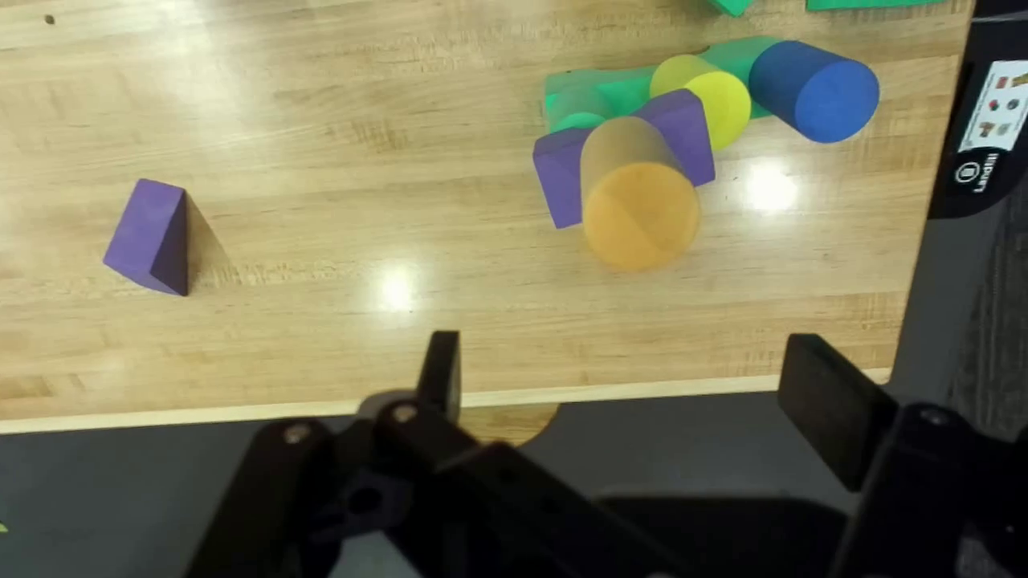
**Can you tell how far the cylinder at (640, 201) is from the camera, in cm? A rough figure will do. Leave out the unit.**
19

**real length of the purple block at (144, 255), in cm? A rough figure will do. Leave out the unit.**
8

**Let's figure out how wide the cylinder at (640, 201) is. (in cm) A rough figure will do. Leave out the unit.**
3

